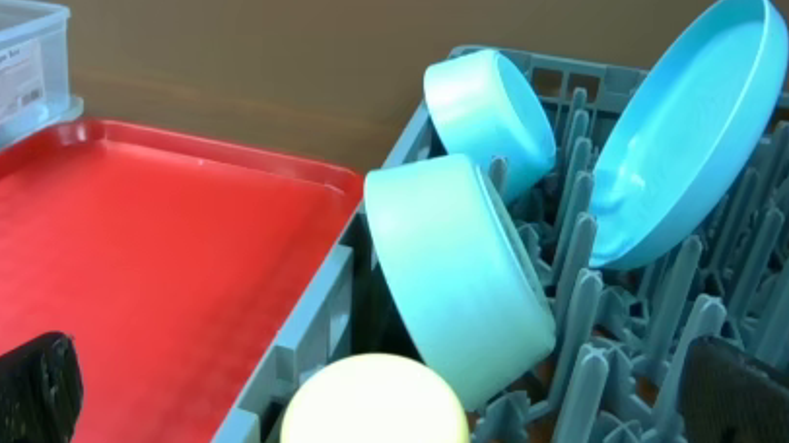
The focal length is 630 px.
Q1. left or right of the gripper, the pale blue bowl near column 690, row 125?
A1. right

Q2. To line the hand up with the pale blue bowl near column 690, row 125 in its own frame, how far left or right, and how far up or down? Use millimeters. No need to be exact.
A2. 196 right, 91 down

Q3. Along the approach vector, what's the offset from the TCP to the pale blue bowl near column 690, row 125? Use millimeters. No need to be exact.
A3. 297

